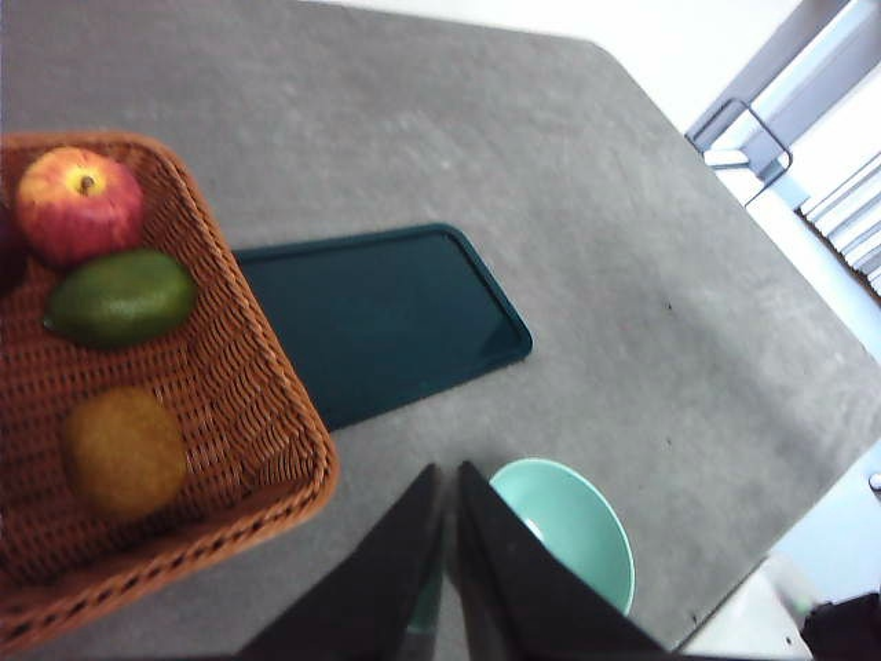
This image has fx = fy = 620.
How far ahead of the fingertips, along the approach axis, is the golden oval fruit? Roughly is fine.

17 centimetres

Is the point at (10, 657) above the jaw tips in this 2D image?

no

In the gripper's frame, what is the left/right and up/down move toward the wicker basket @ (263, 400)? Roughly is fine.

11 centimetres left / 10 centimetres down

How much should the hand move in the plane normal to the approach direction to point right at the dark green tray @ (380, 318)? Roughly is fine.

6 centimetres left / 10 centimetres down

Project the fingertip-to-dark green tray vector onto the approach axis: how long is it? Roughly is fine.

38 centimetres

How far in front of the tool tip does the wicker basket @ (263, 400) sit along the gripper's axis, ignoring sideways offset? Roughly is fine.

24 centimetres

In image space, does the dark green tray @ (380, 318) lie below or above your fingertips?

above

